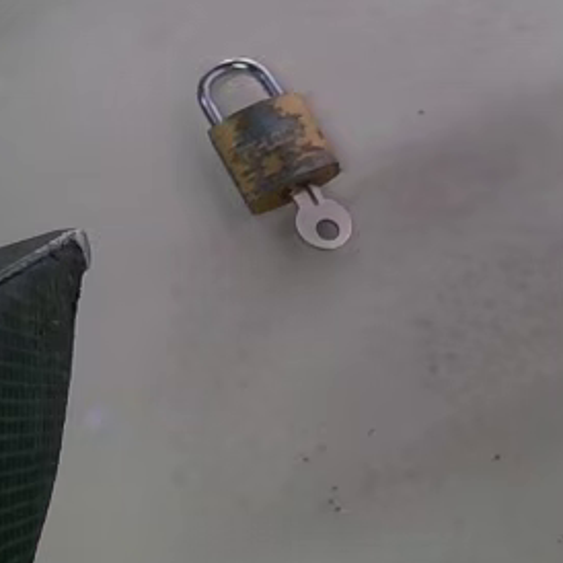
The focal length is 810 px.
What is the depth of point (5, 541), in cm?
7.2
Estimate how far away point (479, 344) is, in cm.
17.1
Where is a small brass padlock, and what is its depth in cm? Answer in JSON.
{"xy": [278, 157], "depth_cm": 18.8}
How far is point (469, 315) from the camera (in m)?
0.175
